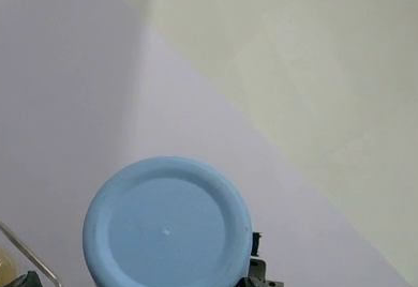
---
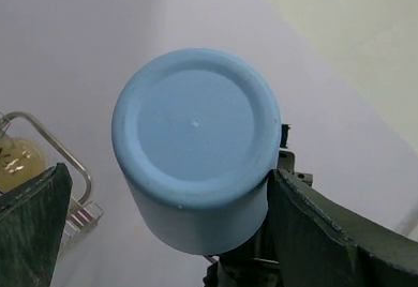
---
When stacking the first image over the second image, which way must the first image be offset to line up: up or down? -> Up
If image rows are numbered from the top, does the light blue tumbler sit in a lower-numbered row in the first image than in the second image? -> No
